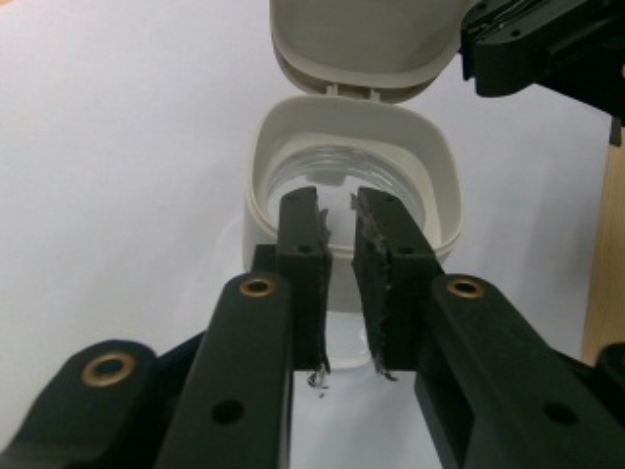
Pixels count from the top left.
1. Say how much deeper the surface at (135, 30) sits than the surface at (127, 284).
14.1 centimetres
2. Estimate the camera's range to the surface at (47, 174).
25.7 centimetres
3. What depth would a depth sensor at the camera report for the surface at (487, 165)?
32.1 centimetres
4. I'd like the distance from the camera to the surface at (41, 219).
23.8 centimetres
